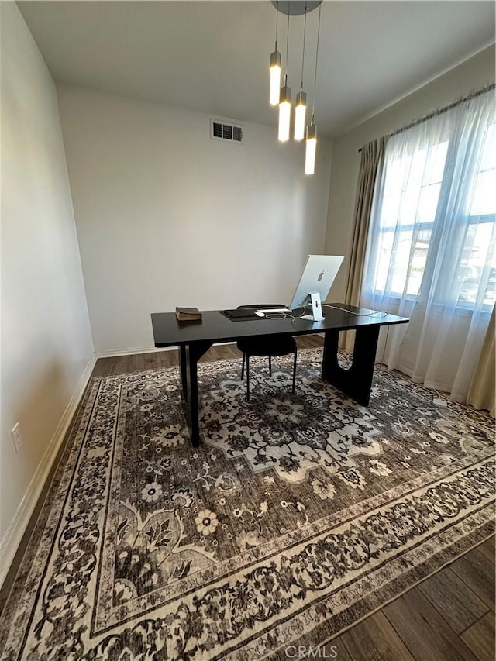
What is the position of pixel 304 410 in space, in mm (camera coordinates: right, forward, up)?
(476, 2199, -676)

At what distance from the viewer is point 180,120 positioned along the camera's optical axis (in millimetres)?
2975

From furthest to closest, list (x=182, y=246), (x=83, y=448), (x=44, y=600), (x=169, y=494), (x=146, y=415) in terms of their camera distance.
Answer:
(x=182, y=246) → (x=146, y=415) → (x=83, y=448) → (x=169, y=494) → (x=44, y=600)

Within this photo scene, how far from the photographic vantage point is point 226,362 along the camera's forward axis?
3146 millimetres

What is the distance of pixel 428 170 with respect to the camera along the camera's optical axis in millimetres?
2469

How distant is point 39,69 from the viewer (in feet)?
6.94

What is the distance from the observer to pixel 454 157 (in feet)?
7.36

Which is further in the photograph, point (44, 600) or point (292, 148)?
point (292, 148)

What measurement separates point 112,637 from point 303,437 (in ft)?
4.41

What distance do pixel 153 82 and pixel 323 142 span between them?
7.54ft

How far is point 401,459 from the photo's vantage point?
1678mm

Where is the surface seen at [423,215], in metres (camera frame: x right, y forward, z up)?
(1.72, 2.54, 1.12)

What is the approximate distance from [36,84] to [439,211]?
3516 mm

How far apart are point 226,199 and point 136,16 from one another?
1.71 m

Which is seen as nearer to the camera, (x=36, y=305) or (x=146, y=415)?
(x=36, y=305)

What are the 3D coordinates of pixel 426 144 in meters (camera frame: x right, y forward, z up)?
(1.70, 2.47, 1.77)

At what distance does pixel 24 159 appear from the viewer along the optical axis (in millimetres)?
1685

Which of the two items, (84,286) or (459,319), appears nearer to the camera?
(459,319)

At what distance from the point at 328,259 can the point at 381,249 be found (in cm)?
149

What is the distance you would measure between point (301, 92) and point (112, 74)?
2076 mm

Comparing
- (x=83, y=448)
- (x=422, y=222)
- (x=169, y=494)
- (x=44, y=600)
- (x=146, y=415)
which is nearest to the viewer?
(x=44, y=600)

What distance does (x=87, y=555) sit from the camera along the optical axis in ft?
3.67

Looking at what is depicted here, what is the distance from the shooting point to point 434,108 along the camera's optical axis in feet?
7.90
